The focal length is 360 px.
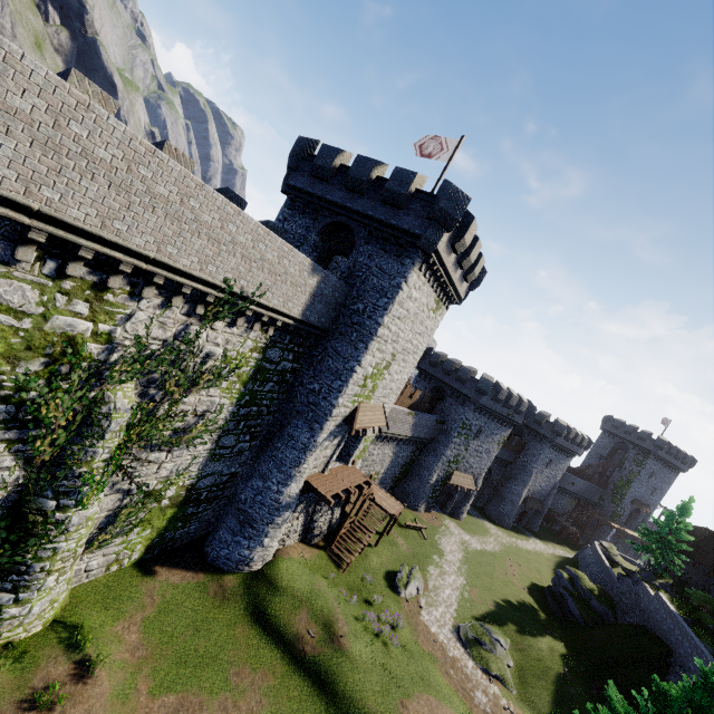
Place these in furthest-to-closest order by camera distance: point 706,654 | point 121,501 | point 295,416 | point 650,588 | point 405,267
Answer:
point 650,588 > point 706,654 > point 295,416 > point 405,267 > point 121,501

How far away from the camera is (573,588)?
3616 cm

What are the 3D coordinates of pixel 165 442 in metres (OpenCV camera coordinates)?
(-7.85, 3.50, 14.65)

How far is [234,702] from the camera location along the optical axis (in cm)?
1423

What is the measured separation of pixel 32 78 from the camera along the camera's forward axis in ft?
22.1

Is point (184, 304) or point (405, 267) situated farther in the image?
point (405, 267)

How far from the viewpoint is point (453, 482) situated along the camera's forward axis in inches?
1646

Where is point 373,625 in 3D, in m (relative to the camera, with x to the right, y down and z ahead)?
(0.92, 15.22, 20.25)

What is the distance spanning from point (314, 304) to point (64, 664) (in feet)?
52.2

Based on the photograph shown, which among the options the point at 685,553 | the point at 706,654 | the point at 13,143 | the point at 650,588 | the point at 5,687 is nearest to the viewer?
the point at 13,143

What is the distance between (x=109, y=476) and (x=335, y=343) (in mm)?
11352

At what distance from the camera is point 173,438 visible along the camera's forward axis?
14.9 meters

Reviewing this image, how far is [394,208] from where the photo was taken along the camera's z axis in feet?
60.7

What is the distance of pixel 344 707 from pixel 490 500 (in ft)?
146

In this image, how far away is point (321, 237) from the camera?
21328 mm

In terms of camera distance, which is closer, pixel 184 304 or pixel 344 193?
pixel 184 304

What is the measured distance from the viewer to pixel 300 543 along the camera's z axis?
24.2m

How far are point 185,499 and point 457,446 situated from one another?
31.2 meters

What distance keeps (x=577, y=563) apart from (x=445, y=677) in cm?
3710

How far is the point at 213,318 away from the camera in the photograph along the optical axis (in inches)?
514

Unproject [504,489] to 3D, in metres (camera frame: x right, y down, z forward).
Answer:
(21.93, 19.61, 52.97)

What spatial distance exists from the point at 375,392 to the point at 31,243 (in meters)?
17.7
